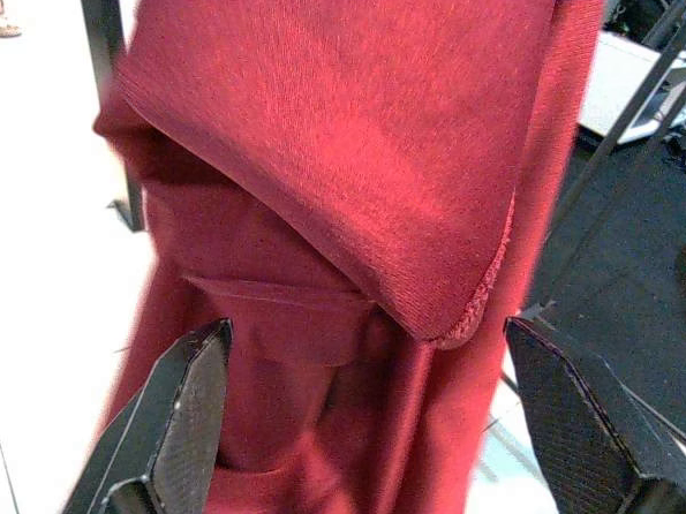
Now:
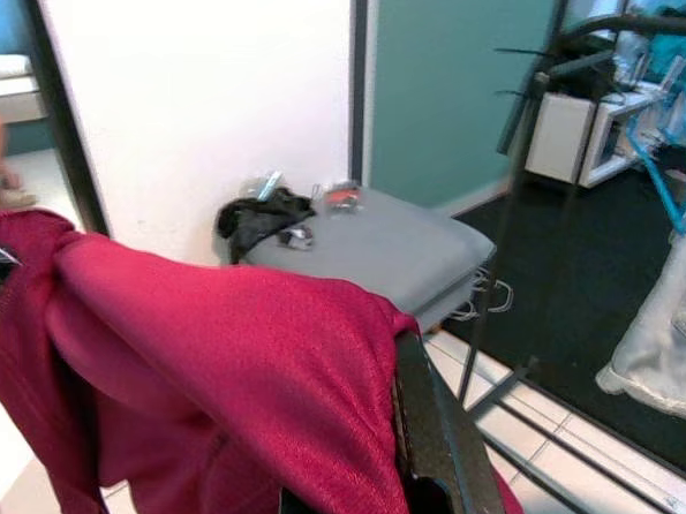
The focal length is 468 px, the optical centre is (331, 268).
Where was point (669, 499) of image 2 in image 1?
hidden
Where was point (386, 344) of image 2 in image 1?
on the gripper
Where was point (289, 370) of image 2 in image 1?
moved
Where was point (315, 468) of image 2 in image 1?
moved
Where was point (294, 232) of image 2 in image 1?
hidden
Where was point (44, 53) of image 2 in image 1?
out of view
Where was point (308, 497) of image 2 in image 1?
on the gripper
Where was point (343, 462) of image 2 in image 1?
moved
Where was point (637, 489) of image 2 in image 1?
hidden
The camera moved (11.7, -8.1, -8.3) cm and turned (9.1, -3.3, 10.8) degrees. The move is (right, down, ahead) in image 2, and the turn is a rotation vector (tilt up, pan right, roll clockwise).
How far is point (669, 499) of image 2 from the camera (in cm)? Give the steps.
Same point in image 1: hidden, so can't triangulate
Depth by eye: about 97.1 cm
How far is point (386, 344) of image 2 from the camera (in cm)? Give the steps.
Same point in image 1: it moves with the camera, so can't triangulate
Depth by eye: about 8.3 cm
